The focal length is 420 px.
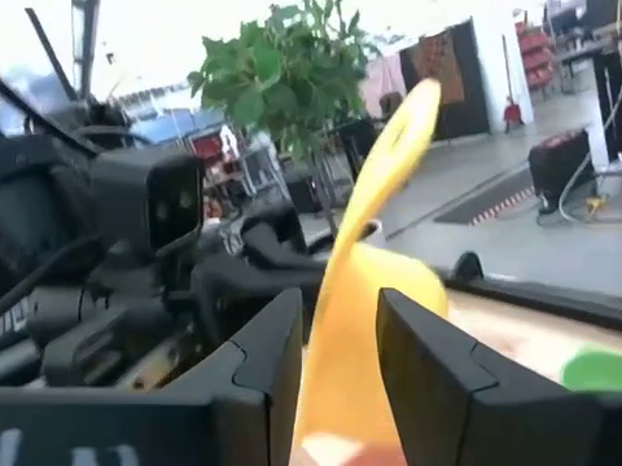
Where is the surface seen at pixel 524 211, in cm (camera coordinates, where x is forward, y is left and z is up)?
(352.4, -177.0, 17.6)

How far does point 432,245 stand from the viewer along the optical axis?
11.447ft

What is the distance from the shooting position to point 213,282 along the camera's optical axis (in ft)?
0.633

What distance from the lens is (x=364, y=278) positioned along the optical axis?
0.142m

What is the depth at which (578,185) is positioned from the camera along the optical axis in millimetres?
3457

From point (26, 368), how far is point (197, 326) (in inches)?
34.00

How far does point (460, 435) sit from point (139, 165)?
0.193m

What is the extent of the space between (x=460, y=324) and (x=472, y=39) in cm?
546.1

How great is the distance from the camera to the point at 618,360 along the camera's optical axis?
1.200ft

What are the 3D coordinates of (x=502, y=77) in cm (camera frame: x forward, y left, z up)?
(506.0, -227.7, 186.1)

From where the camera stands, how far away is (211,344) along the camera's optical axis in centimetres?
19.2

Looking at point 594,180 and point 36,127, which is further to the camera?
point 594,180

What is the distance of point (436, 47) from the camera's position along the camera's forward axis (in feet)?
17.572

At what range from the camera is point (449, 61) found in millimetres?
5337

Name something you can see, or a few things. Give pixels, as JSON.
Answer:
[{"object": "yellow cup", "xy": [369, 317]}]

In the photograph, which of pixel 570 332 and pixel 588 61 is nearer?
pixel 570 332

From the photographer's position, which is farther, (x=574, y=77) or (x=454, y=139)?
(x=454, y=139)

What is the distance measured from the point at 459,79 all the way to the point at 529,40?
84.1cm
